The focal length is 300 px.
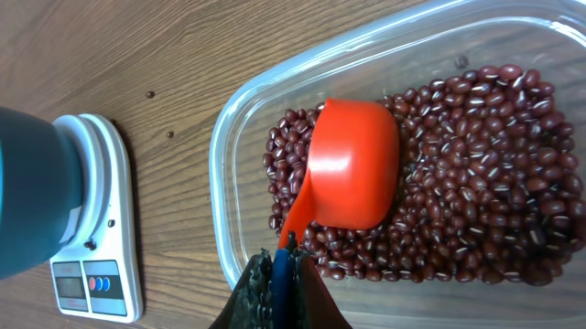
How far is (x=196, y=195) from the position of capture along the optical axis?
0.853ft

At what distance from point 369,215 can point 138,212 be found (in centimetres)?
25.7

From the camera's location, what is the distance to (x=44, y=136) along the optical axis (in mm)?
263

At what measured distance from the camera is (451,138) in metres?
0.137

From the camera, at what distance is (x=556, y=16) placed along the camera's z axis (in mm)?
138

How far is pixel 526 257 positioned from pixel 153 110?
12.14 inches

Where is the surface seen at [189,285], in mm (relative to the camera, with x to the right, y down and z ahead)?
(-88, 108, 259)

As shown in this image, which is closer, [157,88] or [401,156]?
[401,156]

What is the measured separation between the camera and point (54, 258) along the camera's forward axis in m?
0.351

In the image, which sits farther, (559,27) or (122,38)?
(122,38)

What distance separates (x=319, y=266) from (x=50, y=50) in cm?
51.9

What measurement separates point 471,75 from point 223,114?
11.3cm

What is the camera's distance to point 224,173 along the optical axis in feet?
0.486

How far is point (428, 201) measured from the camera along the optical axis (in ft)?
0.453

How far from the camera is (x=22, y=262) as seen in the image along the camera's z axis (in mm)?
250

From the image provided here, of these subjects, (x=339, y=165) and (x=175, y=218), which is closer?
(x=339, y=165)

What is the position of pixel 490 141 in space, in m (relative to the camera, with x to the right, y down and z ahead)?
(0.086, -0.009, 0.128)
